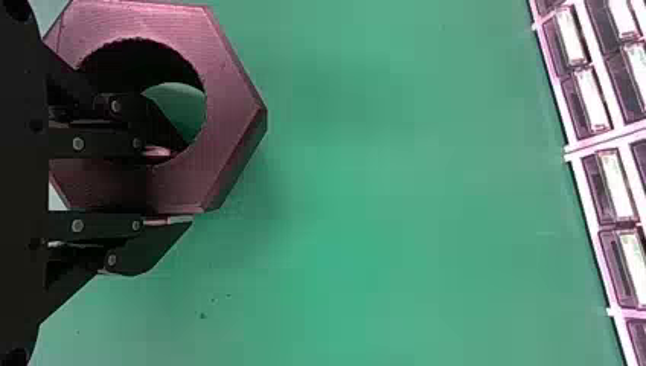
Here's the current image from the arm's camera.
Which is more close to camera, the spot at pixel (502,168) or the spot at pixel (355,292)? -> the spot at pixel (355,292)
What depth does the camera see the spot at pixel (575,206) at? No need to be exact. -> 34 cm
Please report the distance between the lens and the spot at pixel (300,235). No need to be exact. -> 21 cm
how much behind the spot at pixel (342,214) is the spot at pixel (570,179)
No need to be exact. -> 13 cm
